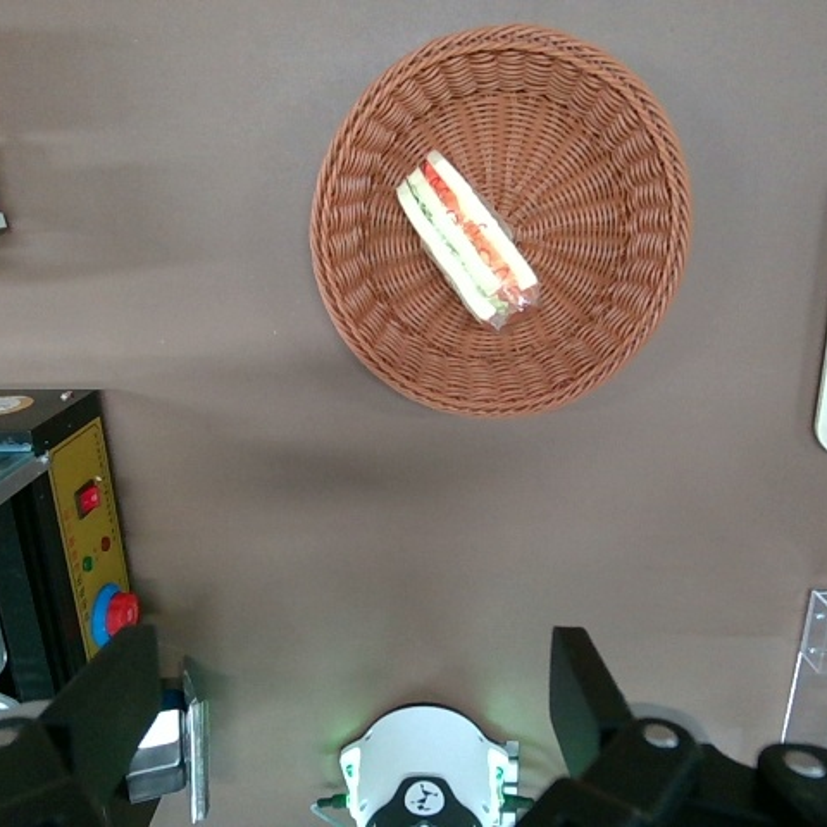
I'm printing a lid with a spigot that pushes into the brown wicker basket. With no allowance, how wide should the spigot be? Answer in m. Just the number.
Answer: 0.27
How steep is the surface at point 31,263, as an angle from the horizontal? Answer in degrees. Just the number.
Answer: 0
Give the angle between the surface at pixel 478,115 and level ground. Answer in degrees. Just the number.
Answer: 1
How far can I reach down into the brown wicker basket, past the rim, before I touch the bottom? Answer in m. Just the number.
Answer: 0.04
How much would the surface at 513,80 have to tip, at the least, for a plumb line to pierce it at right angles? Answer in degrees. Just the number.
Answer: 59
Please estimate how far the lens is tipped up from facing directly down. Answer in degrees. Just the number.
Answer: 19
